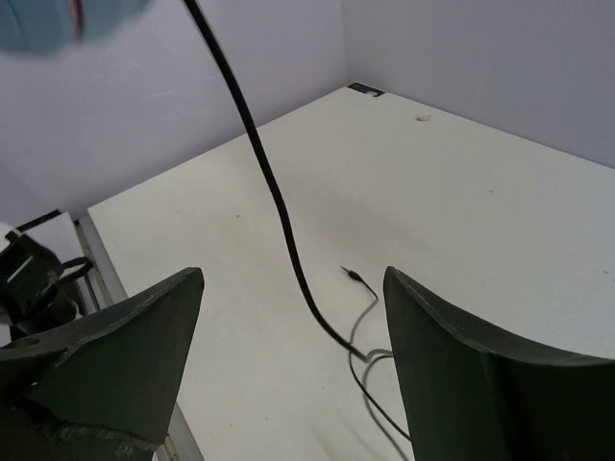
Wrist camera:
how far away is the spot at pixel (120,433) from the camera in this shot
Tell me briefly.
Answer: Estimated at 8.5 centimeters.
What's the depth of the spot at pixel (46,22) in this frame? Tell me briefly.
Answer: Around 58.0 centimeters.
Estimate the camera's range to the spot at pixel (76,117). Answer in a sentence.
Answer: The spot at pixel (76,117) sits about 66.6 centimeters away.
